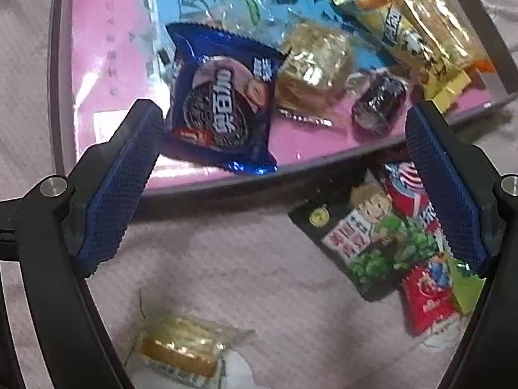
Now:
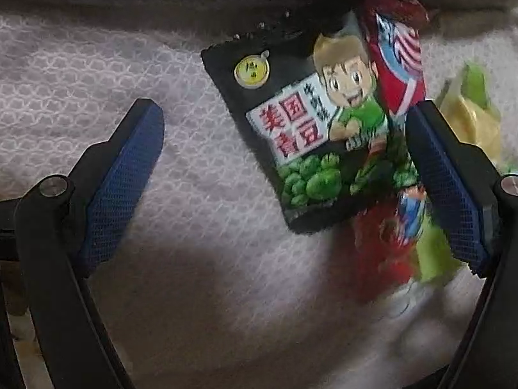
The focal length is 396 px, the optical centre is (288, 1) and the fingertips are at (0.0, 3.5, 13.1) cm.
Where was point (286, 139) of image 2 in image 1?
[347, 247]
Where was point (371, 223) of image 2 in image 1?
[413, 283]
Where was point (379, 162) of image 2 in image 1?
[406, 247]
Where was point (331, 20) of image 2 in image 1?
[356, 178]
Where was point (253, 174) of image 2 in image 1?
[334, 272]
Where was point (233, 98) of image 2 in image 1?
[313, 234]
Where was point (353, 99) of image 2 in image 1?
[379, 217]
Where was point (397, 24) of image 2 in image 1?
[400, 165]
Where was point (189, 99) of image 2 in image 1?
[287, 240]
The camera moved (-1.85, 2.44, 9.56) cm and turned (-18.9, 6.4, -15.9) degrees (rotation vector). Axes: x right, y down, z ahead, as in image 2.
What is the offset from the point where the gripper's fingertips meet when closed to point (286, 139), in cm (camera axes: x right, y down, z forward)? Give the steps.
In image 1: (347, 247)
Lens distortion: too large to triangulate
Depth by eye ≈ 11.6 cm
Right of the camera ≈ -0.1 cm
Down from the camera ≈ 4.2 cm
Offset = (right, down, depth) − fingertips = (-0.1, 4.2, 11.6) − (0.0, 3.5, 13.1) = (-0.1, 0.7, -1.5) cm
Between the fingers? yes
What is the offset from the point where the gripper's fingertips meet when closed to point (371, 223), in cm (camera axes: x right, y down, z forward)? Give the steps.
In image 1: (413, 283)
Lens distortion: too large to triangulate
Depth by eye ≈ 11.9 cm
Right of the camera ≈ 2.8 cm
Down from the camera ≈ 7.6 cm
Offset = (right, down, depth) − fingertips = (2.8, 7.6, 11.9) − (0.0, 3.5, 13.1) = (2.8, 4.1, -1.2) cm
Between the fingers? no
